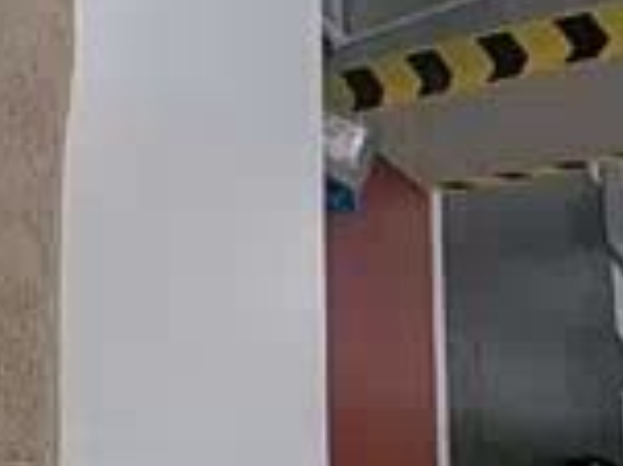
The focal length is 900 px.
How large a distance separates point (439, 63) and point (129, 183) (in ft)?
6.732

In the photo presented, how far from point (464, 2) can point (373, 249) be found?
776 mm

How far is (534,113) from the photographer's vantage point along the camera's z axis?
251.8 centimetres

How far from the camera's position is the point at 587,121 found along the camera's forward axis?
2581 mm

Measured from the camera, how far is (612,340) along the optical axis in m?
6.426

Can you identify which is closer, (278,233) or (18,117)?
(18,117)

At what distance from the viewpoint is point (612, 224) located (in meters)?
6.690

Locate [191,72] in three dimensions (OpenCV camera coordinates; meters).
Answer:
(-0.056, -0.074, 0.423)

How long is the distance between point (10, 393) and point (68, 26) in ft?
0.435

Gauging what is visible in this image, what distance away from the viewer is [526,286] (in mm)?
4330

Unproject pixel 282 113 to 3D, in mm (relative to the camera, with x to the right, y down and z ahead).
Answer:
(-16, -65, 498)

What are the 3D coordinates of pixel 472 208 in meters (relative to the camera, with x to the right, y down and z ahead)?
(0.654, -0.095, 3.732)

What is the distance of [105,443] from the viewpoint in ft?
1.087

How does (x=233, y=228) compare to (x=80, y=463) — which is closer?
(x=80, y=463)

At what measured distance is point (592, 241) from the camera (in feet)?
19.947

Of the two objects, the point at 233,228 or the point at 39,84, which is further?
the point at 233,228

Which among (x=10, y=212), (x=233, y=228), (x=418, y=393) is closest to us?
(x=10, y=212)

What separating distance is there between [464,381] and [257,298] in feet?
9.861

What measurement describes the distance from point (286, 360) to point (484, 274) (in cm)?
335.6

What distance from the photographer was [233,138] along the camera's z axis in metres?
0.447

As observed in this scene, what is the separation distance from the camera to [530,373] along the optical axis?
424.4 cm

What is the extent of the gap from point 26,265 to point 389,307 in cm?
253.0

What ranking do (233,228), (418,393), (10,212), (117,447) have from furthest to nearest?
(418,393) → (233,228) → (117,447) → (10,212)
